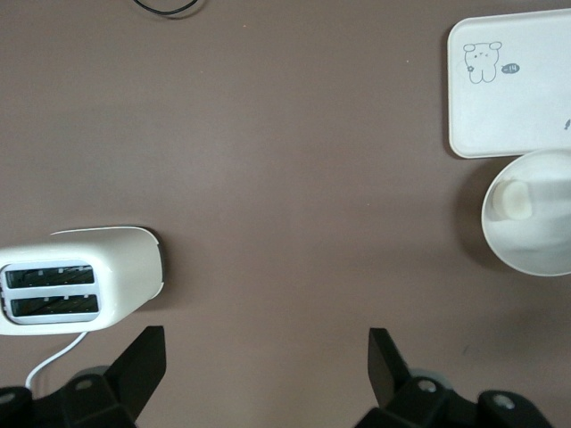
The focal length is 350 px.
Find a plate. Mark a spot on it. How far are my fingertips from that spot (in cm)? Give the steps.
Where the fingertips would meet: pixel (266, 348), depth ≈ 16.4 cm
Plate: pixel (535, 259), depth ≈ 58.1 cm
Ahead = object depth − fingertip depth = 58.1 − 16.4 = 41.7 cm
Right of the fingertips ≈ 43.0 cm
Down from the fingertips ≈ 0.8 cm
Distance = √(ahead² + right² + down²) = √(41.7² + 43.0² + 0.8²) = 59.9 cm
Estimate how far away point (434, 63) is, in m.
0.566
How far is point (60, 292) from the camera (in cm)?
50.7
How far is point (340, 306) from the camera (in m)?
0.624
